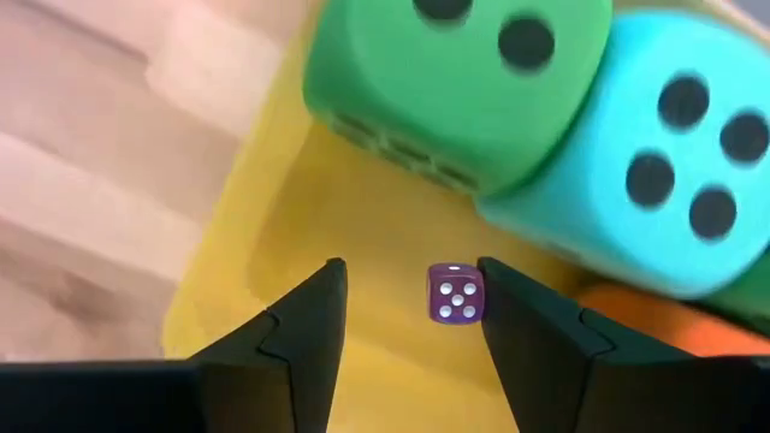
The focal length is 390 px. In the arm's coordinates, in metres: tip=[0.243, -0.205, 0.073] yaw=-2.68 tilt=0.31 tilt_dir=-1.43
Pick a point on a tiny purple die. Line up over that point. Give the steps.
Tiny purple die: pixel (456, 295)
Where the gripper would land: (421, 281)
Error right in the image ~ 0.007 m
Error up in the image ~ -0.001 m
Image right, in the arm's axes = (cos(yaw), sin(yaw)) = (cos(-2.68), sin(-2.68)) = (-0.895, -0.445)
Image up, in the arm's axes = (-sin(yaw), cos(yaw)) = (0.445, -0.895)
Move = error right * image right + error up * image up = 0.007 * (-0.895, -0.445) + (-0.001) * (0.445, -0.895) = (-0.007, -0.002) m
Target = tip + move = (0.243, -0.205) + (-0.007, -0.002) = (0.236, -0.207) m
Distance to move = sqrt((-0.007)**2 + (-0.002)**2) = 0.007 m
Lined up before the move (within 0.02 m)? 0.007 < 0.02, so yes
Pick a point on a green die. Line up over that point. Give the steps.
Green die: pixel (457, 84)
Where the gripper would land: (421, 281)
Error right in the image ~ 0.010 m
Error up in the image ~ 0.054 m
Image right, in the arm's axes = (cos(yaw), sin(yaw)) = (cos(-2.68), sin(-2.68)) = (-0.895, -0.445)
Image up, in the arm's axes = (-sin(yaw), cos(yaw)) = (0.445, -0.895)
Move = error right * image right + error up * image up = 0.010 * (-0.895, -0.445) + 0.054 * (0.445, -0.895) = (0.015, -0.053) m
Target = tip + move = (0.243, -0.205) + (0.015, -0.053) = (0.258, -0.258) m
Distance to move = sqrt(0.015**2 + (-0.053)**2) = 0.055 m
Lined up before the move (within 0.02 m)? 0.055 >= 0.02, so no
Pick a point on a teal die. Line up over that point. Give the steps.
Teal die: pixel (650, 170)
Where the gripper would land: (421, 281)
Error right in the image ~ 0.071 m
Error up in the image ~ 0.031 m
Image right, in the arm's axes = (cos(yaw), sin(yaw)) = (cos(-2.68), sin(-2.68)) = (-0.895, -0.445)
Image up, in the arm's axes = (-sin(yaw), cos(yaw)) = (0.445, -0.895)
Move = error right * image right + error up * image up = 0.071 * (-0.895, -0.445) + 0.031 * (0.445, -0.895) = (-0.050, -0.059) m
Target = tip + move = (0.243, -0.205) + (-0.050, -0.059) = (0.193, -0.264) m
Distance to move = sqrt((-0.050)**2 + (-0.059)**2) = 0.077 m
Lined up before the move (within 0.02 m)? 0.077 >= 0.02, so no
